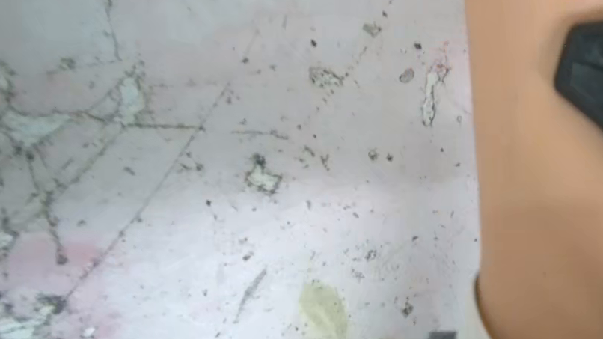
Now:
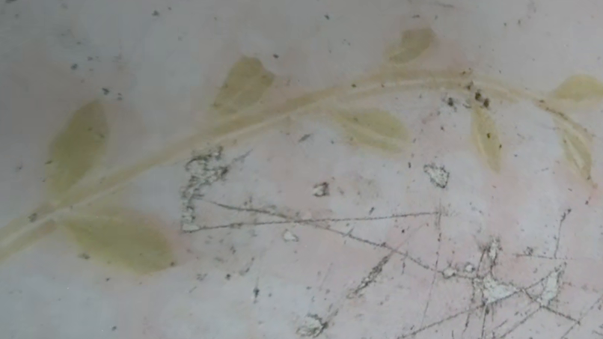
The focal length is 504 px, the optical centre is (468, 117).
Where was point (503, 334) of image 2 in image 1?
[74, 177]
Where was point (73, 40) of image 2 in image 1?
out of view
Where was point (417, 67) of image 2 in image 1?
out of view
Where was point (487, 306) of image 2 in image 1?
[27, 150]
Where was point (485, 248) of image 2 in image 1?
out of view
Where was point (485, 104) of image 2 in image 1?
out of view
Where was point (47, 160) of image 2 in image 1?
out of view
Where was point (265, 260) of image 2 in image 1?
out of view
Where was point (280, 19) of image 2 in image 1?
out of view
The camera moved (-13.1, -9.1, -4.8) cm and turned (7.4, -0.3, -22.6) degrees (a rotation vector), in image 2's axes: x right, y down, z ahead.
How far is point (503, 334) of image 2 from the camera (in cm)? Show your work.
Match in image 1: (74, 177)
Lens distortion: small, but non-square pixels can throw off triangulation
Depth: about 19.8 cm
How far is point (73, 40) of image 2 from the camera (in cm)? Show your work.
Match in image 1: out of view, so can't triangulate
Depth: about 14.0 cm
